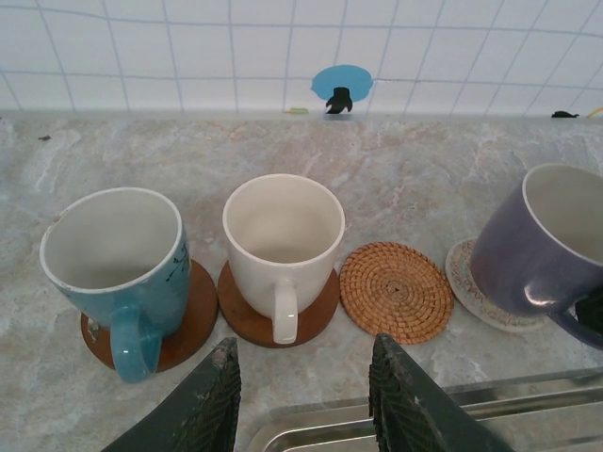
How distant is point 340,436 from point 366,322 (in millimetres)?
93

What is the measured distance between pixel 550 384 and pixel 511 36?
455 mm

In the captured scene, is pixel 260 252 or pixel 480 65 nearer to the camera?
pixel 260 252

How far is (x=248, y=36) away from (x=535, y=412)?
0.502 m

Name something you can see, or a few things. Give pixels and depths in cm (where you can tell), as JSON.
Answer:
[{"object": "bare woven rattan coaster", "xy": [396, 289], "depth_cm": 34.6}, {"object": "dark wooden coaster", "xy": [319, 303]}, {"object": "marble-patterned worktop", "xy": [396, 180], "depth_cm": 45.3}, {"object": "stainless steel tray", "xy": [528, 391], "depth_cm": 29.2}, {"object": "cream ceramic mug", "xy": [283, 236], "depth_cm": 30.7}, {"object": "blue ceramic mug", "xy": [118, 254], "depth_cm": 27.7}]

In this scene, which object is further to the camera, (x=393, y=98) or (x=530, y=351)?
(x=393, y=98)

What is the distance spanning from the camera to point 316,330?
309 mm

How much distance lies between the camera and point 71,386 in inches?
10.79

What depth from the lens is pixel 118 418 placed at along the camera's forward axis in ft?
0.862

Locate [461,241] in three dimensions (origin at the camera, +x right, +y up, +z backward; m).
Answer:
(0.169, -0.014, -0.387)

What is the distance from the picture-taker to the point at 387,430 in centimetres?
8.1

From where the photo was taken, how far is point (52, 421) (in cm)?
25.8

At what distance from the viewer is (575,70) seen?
0.558 meters

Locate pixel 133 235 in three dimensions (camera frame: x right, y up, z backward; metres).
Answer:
(-0.123, -0.006, -0.272)

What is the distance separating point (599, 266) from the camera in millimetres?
209

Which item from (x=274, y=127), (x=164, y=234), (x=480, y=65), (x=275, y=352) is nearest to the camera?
(x=164, y=234)

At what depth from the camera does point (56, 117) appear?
0.484 m

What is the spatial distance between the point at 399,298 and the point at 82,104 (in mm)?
500
